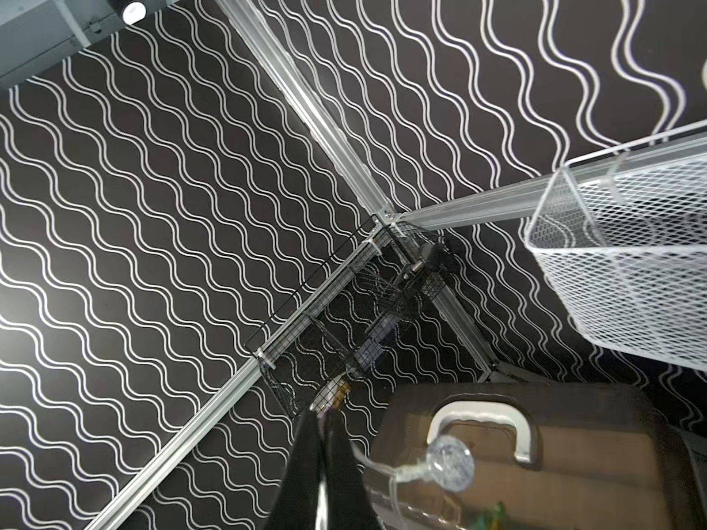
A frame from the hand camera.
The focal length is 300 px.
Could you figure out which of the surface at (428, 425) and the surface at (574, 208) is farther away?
The surface at (428, 425)
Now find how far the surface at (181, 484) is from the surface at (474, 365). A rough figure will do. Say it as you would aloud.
Sixty-seven centimetres
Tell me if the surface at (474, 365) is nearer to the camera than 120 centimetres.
Yep
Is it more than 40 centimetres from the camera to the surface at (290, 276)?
Yep
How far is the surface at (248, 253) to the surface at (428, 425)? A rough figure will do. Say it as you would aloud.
Thirty-nine centimetres
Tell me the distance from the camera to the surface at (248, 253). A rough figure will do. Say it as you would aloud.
Fifty-four centimetres
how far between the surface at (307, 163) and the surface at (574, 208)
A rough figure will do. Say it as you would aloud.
Forty-four centimetres
